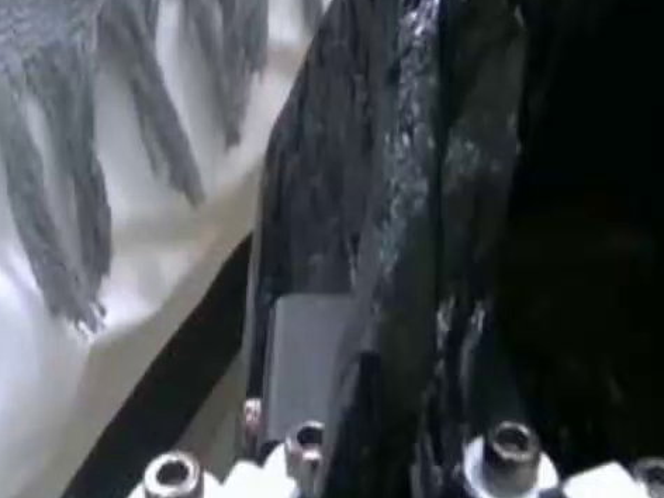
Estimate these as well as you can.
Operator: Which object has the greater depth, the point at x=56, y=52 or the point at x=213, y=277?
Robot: the point at x=213, y=277
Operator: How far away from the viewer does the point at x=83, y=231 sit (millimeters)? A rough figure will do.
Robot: 322 mm
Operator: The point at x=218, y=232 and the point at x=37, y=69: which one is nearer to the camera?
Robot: the point at x=37, y=69
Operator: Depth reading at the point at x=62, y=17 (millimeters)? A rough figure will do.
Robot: 320 mm
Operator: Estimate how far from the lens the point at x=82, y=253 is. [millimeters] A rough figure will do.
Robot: 319 mm
